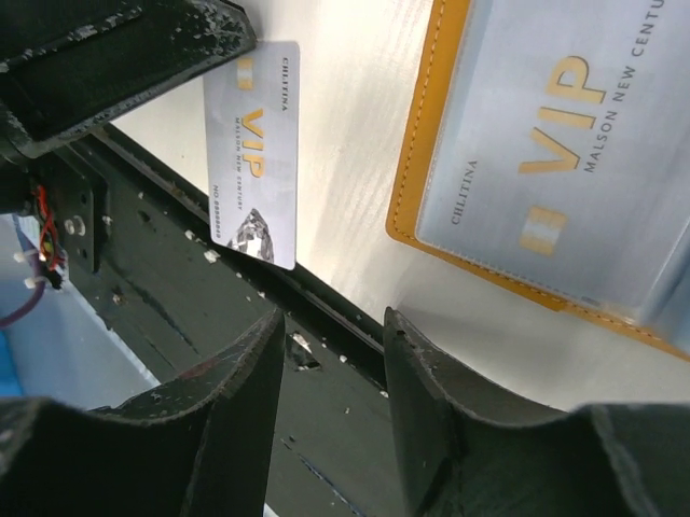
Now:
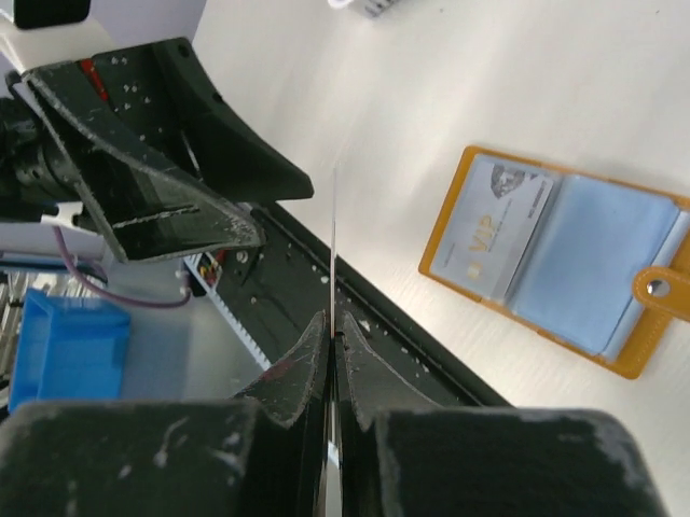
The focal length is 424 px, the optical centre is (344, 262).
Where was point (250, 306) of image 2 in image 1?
[117, 306]
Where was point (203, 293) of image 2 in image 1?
[58, 283]
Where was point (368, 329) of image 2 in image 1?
[306, 350]
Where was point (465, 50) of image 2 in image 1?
out of view
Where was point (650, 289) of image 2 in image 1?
out of view
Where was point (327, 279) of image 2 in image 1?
[214, 255]
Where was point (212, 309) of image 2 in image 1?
[77, 308]
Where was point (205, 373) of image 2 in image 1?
[101, 396]
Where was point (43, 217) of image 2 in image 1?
out of view
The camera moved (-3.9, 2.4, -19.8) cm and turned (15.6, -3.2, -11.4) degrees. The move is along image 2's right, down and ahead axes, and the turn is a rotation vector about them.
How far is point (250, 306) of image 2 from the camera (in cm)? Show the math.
In image 1: (117, 306)
Lens distortion: small
With the camera's turn undone = (117, 306) rotated by (-15.6, 3.2, 11.4) degrees = (120, 379)
Shift in x = 120 − 250 = -130 px
Pixels from centre = 120 − 344 = -224 px
Depth = (focal length × move right − pixels from centre × move ahead) / shift = (424 × (-3.9) − (-224) × (-19.8)) / (-130) = (-1653.6 − 4435.2) / (-130) = -6088.8 / (-130) = 46.8 cm
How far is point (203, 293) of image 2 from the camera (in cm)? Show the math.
In image 1: (58, 283)
Lens distortion: small
With the camera's turn undone = (58, 283) rotated by (-15.6, 3.2, 11.4) degrees = (73, 343)
Shift in x = 73 − 203 = -130 px
Pixels from centre = 73 − 344 = -271 px
Depth = (focal length × move right − pixels from centre × move ahead) / shift = (424 × (-3.9) − (-271) × (-19.8)) / (-130) = (-1653.6 − 5365.8) / (-130) = -7019.4 / (-130) = 54.0 cm
